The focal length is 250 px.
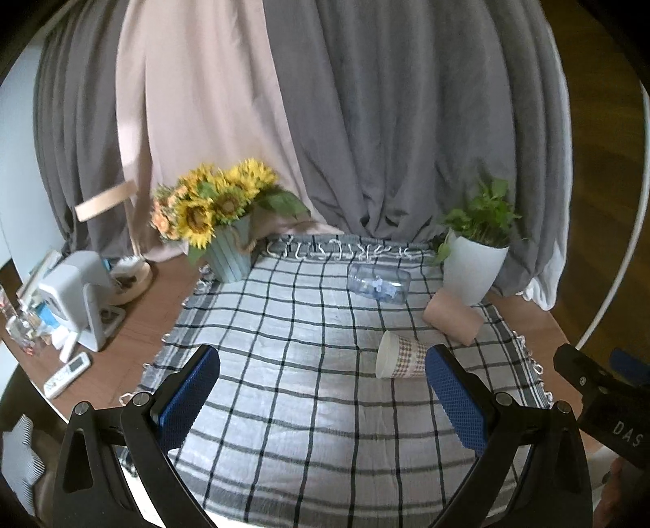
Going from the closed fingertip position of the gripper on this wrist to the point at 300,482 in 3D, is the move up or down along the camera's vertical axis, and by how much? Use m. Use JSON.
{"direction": "down", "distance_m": 0.216}

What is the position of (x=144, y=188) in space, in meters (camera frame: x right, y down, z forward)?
(-0.541, -0.266, 0.582)

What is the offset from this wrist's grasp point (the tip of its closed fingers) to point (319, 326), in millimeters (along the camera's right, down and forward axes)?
(-5, 59, 323)

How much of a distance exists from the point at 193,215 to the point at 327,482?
469 mm

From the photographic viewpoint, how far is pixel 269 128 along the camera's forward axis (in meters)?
0.498

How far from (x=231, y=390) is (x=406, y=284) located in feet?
1.199

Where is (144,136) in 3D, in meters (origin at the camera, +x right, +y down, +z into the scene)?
(-0.496, -0.387, 0.479)

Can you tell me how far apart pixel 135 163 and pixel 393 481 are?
2.930 feet

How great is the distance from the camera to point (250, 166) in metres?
0.476

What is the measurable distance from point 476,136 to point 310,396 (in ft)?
1.945

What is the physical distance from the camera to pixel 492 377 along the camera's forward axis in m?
0.325

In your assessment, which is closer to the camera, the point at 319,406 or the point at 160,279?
the point at 319,406

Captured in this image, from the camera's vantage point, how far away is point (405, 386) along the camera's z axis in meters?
0.339

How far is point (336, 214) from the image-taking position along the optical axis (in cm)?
66.5

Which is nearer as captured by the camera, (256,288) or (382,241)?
(256,288)

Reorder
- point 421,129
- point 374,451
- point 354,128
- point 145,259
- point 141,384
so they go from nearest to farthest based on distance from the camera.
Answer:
1. point 374,451
2. point 141,384
3. point 421,129
4. point 354,128
5. point 145,259

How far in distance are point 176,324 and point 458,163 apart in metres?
0.717

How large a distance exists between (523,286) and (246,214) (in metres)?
0.675

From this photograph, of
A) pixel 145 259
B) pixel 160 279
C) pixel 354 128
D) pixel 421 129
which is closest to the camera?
pixel 421 129

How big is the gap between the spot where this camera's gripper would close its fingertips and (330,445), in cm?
23.2

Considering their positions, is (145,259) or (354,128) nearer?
(354,128)

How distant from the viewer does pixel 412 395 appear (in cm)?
32.5

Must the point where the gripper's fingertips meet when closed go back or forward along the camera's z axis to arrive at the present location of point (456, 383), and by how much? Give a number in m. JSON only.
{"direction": "back", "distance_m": 0.054}

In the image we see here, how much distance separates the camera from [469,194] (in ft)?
1.656

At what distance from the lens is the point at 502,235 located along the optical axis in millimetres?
398

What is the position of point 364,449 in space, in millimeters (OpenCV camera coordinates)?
(54, 225, 261)

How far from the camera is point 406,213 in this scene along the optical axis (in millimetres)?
547
